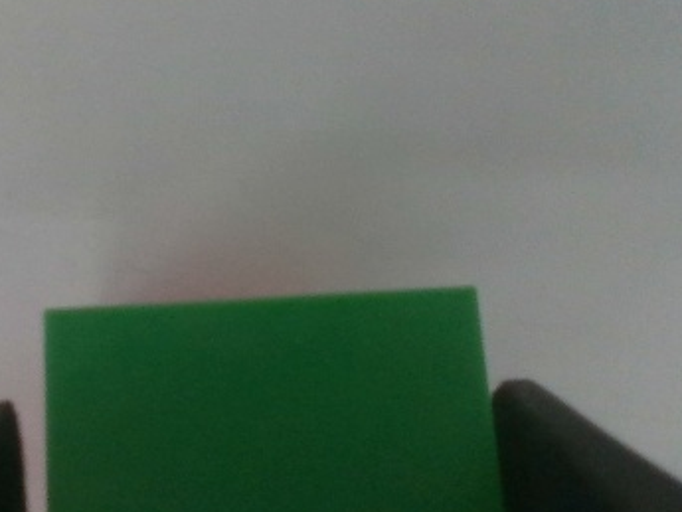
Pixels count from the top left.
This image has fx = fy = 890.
Estimate the real-world distance between the surface at (301, 147) and the surface at (647, 402). Answer in mm.
94
Can you tell if the surface at (681, 443) is more than 90 mm away from the camera?
yes
Let me know whether the surface at (165, 97) is farther from the camera than 95 mm.
yes
Range to the surface at (647, 402) in mm?
204
Tell me the distance from the viewpoint to the surface at (198, 269). Answer in mm.
193
From where this photo was taken, how far away is the surface at (447, 149) in mm?
206
Any idea how far the surface at (198, 269) is from the surface at (649, 248) in mm?
101
